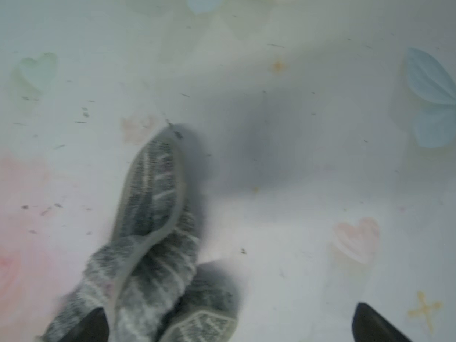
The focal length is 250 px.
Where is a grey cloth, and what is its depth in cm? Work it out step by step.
Position in the image: (172, 321)
Endpoints: (104, 245), (231, 313)
Size in pixels = √((231 − 104)² + (313 − 245)²) = 144 px
Actual size ≈ 9.5 cm
Distance = focal length × actual size ÷ size in pixels = 250 × 9.5 ÷ 144 = 16.5 cm
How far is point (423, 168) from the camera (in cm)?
20.2
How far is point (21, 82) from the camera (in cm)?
21.9
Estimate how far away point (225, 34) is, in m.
0.223
